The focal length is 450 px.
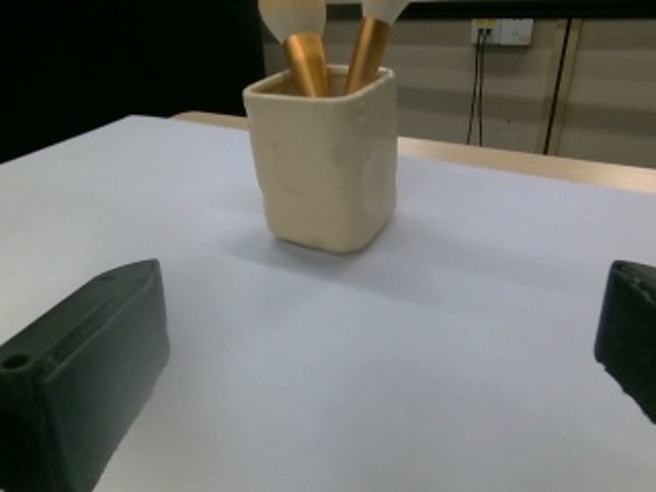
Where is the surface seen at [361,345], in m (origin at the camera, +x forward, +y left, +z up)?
(0.238, -0.018, -0.053)

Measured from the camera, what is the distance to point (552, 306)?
24.9 cm

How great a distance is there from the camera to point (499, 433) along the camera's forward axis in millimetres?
188

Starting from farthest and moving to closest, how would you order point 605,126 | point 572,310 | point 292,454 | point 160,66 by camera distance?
point 605,126
point 160,66
point 572,310
point 292,454

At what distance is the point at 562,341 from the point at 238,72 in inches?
53.77

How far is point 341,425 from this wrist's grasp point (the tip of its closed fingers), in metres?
0.11

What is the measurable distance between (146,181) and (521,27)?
1.22 meters

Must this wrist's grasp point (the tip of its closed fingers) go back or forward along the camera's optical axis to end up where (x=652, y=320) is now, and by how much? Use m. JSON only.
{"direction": "back", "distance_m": 0.043}

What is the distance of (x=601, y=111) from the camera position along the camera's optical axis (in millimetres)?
1275

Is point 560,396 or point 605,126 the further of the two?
point 605,126

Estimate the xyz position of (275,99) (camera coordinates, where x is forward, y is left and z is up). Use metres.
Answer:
(0.260, 0.030, 0.086)

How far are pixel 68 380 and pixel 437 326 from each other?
0.683 feet

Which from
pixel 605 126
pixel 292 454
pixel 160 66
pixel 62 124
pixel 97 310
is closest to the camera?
pixel 97 310

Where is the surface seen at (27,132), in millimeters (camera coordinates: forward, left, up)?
(985, 657, 249)

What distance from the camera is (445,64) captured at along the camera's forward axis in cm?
141.3

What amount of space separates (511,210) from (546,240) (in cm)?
4.7

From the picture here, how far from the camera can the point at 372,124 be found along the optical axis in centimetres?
27.0

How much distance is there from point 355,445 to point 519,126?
143.2 cm

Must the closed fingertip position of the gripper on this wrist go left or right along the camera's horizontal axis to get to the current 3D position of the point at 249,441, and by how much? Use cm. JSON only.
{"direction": "left", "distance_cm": 4.6}

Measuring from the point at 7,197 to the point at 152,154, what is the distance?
146 mm

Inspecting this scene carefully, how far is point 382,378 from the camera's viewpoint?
219mm

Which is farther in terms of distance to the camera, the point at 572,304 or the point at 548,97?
the point at 548,97

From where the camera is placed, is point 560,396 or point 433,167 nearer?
point 560,396

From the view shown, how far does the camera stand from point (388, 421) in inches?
7.82

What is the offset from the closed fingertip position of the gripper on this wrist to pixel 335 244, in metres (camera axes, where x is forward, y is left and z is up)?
(0.188, 0.007, 0.007)

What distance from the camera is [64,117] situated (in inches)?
40.85

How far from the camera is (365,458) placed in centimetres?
18.5
